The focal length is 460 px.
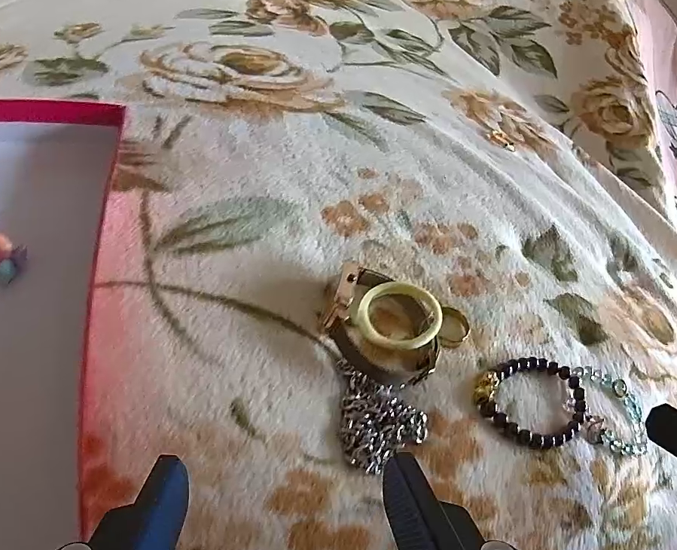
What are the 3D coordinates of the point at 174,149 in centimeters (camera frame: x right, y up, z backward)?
(-9.5, 7.7, -26.3)

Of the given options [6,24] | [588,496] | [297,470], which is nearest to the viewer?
[297,470]

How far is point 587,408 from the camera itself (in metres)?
0.251

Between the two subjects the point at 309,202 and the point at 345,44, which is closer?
the point at 309,202

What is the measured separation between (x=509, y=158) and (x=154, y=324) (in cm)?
33.2

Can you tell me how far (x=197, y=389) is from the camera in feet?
0.588

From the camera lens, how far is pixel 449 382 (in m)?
0.223

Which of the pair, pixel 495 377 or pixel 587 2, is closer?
pixel 495 377

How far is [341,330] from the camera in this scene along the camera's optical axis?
0.718 ft

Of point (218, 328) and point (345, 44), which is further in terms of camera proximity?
point (345, 44)

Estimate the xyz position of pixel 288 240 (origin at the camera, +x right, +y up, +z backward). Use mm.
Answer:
(-26, 18, -247)

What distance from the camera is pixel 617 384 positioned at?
276 mm

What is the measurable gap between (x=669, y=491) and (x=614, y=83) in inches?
23.51

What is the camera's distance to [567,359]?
269mm

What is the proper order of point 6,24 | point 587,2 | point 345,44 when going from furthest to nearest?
point 587,2 → point 345,44 → point 6,24

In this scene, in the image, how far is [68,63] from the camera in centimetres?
28.7

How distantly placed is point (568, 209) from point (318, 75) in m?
0.234

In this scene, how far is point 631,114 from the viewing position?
0.582 meters

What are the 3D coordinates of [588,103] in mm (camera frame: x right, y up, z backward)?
(374, 264, -597)

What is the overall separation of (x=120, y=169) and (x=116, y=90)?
3.36 inches

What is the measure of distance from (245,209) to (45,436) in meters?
0.154

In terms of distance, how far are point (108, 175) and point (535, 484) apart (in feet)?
0.897

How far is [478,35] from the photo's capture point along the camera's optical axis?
1.935ft
